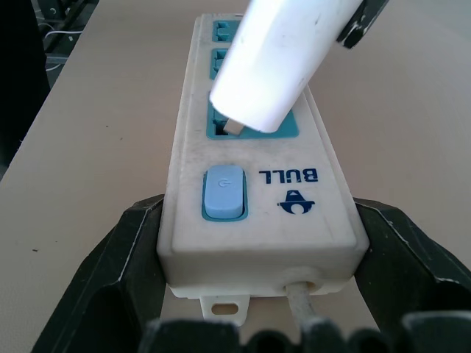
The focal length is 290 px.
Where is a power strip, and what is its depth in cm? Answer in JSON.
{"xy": [255, 224], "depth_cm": 7.8}
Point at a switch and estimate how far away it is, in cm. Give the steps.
Location: (223, 198)
Edge pixels: (204, 191), (243, 191)
Size in the image = 243 − 204 = 39 px
Real size ≈ 1.1 cm
Distance = focal length × real size ÷ size in the image = 290 × 1.1 ÷ 39 = 8.2 cm
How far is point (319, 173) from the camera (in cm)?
8.9
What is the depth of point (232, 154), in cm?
9.4
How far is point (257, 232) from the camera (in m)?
0.08
